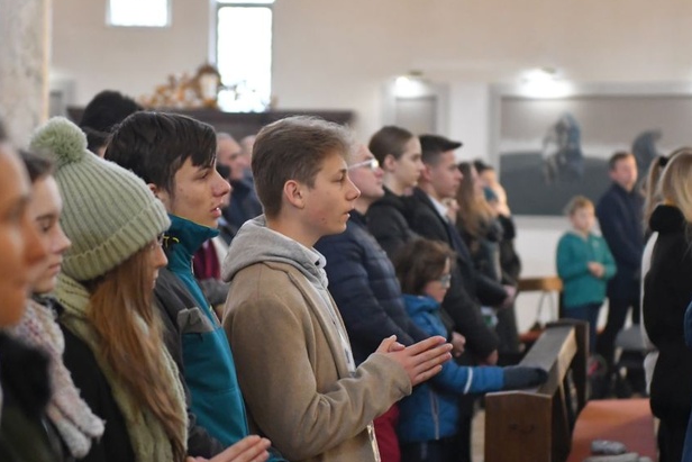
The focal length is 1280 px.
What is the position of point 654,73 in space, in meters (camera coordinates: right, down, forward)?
(3.81, -1.94, 15.90)

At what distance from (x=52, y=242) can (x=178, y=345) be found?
70 centimetres

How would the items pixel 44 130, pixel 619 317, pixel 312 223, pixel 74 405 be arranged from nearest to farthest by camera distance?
pixel 74 405 < pixel 44 130 < pixel 312 223 < pixel 619 317

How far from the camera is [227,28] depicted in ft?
55.6

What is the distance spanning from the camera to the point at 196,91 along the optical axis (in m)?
15.3

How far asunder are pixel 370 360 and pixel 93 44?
14.0 meters

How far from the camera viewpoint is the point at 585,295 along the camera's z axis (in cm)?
1197

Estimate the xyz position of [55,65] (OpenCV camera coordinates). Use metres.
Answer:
(-3.77, -2.14, 16.58)

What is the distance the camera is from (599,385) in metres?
10.3

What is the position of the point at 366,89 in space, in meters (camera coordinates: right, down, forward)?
(0.27, -1.82, 16.45)

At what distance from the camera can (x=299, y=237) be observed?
3.35 metres

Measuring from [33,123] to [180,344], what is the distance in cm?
539

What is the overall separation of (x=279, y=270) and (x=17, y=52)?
523 cm

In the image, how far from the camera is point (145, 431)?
2.46 m

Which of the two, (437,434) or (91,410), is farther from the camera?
(437,434)

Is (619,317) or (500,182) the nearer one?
(619,317)

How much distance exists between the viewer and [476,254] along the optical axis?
27.5 feet

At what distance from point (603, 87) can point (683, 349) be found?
37.5 feet

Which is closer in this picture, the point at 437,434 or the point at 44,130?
the point at 44,130

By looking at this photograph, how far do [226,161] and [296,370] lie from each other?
4.92 metres

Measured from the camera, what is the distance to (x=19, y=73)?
26.1 feet

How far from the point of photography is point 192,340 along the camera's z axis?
2.85 metres

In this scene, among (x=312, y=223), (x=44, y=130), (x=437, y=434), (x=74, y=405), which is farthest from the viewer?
(x=437, y=434)
